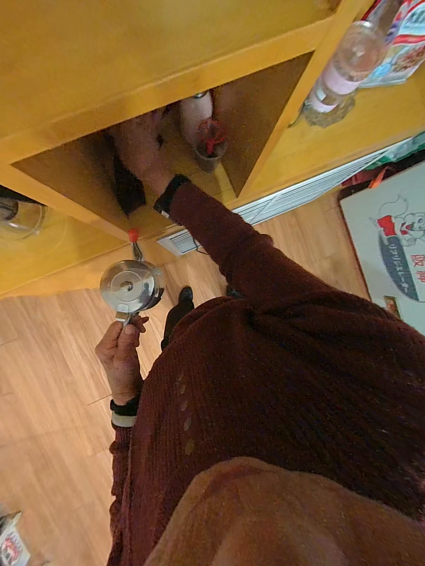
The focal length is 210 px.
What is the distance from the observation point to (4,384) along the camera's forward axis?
1.424m

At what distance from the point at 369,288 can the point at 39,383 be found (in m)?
2.340

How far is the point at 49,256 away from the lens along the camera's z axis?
499 mm

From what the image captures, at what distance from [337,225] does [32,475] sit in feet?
9.009

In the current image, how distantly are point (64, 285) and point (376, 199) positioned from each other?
62.19 inches

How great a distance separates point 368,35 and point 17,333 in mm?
2013

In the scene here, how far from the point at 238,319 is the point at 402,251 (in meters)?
1.219

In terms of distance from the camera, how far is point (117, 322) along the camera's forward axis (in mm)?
370

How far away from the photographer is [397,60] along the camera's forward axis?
0.449m

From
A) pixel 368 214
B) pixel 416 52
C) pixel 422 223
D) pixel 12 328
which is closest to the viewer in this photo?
pixel 416 52

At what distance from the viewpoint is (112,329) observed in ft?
1.200

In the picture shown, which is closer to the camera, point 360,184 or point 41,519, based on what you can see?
point 360,184

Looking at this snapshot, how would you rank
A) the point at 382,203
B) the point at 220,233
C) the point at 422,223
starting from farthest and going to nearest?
the point at 382,203
the point at 422,223
the point at 220,233

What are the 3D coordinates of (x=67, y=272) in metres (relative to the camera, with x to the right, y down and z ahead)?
(-0.578, -0.043, 0.848)

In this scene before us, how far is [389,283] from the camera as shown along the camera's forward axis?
1288 millimetres

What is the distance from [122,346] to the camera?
371 mm

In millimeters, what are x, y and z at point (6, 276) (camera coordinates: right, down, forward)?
(-497, -16, 513)

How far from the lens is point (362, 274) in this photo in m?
1.484

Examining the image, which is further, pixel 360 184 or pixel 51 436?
pixel 51 436

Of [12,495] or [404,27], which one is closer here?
[404,27]

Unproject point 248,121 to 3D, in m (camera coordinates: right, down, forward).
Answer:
(0.071, -0.318, 0.418)

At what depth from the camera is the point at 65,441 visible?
146.6 centimetres

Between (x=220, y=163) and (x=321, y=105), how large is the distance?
0.254 meters
